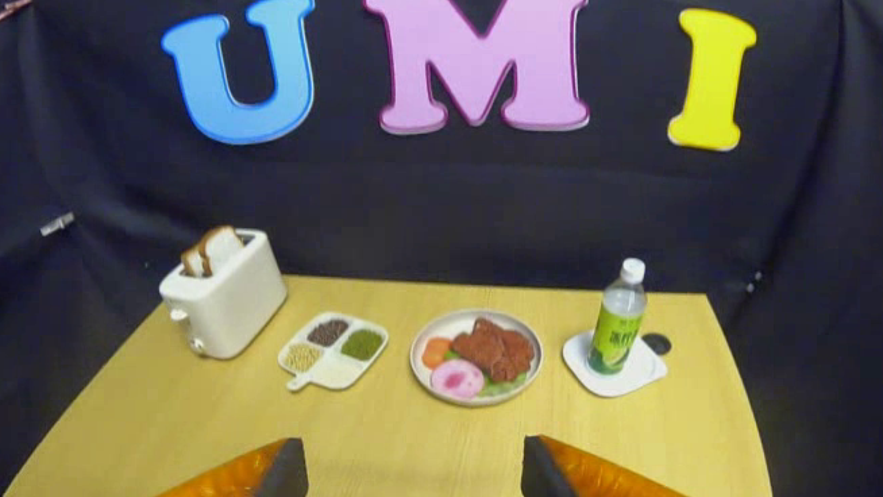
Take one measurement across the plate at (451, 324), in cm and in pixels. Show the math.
True size ≈ 21.1 cm
Opposite edges: (409, 357), (543, 357)
Size in the image = 543 - 409 = 134 px
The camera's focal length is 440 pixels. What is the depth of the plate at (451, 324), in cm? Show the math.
Depth = focal length * true size / size in the image = 440 * 21.1 / 134 = 69.3 cm
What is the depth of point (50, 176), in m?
0.852
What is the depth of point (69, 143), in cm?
82.6
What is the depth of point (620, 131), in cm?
65.3
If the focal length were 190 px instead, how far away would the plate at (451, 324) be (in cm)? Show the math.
Depth = focal length * true size / size in the image = 190 * 21.1 / 134 = 29.9 cm
